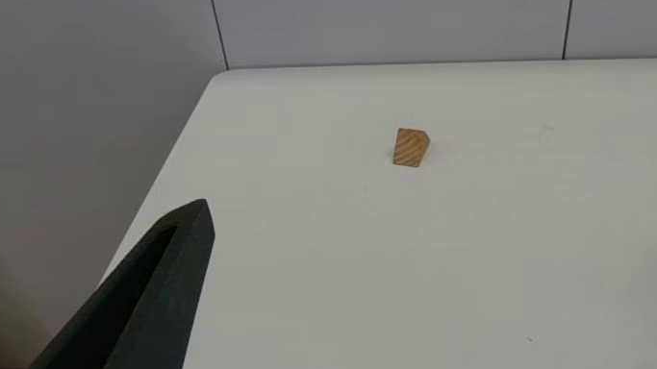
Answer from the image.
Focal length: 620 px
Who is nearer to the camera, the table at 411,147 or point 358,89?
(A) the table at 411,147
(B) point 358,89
A

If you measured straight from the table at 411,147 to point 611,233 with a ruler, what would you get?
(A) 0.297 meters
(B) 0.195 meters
B

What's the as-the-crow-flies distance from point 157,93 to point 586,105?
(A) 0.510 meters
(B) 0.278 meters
A

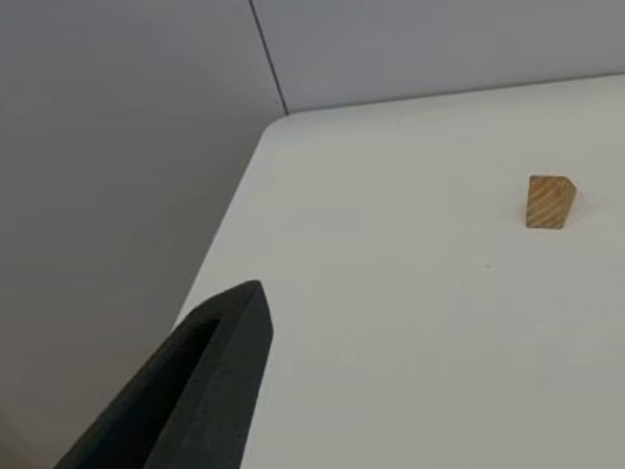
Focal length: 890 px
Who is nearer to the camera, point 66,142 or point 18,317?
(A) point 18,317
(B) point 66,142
B

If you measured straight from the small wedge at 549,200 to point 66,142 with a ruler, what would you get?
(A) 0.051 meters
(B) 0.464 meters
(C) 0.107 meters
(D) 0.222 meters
B

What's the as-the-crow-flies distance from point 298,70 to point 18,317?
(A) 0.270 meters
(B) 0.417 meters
B

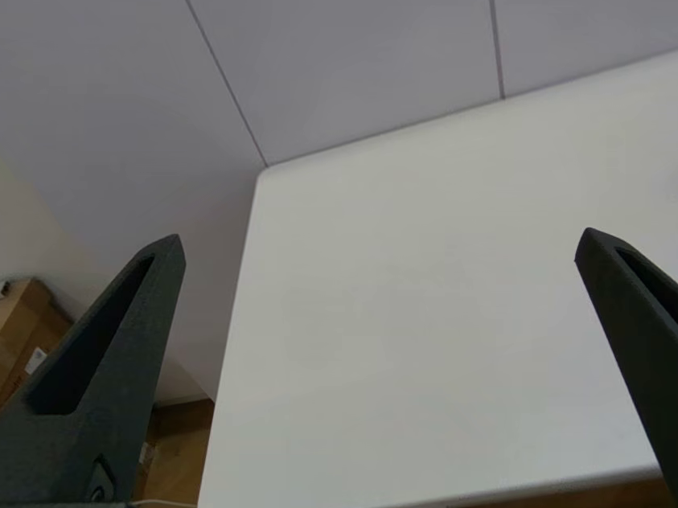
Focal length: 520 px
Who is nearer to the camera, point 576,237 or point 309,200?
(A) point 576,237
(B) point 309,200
A

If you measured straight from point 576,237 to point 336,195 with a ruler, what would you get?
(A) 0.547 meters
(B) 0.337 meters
B

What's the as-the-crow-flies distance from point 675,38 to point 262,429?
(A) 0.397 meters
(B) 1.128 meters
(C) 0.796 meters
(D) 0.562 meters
C

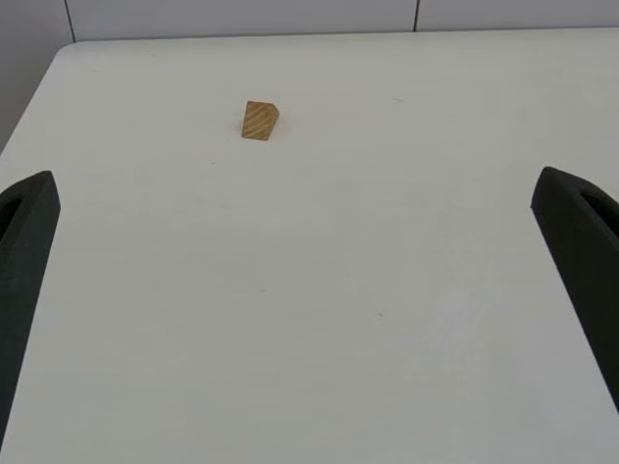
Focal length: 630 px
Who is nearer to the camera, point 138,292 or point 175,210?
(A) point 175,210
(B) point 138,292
B

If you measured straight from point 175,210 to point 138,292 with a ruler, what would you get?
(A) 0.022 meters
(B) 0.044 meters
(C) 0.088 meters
C

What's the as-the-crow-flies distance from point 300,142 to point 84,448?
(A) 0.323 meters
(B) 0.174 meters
A

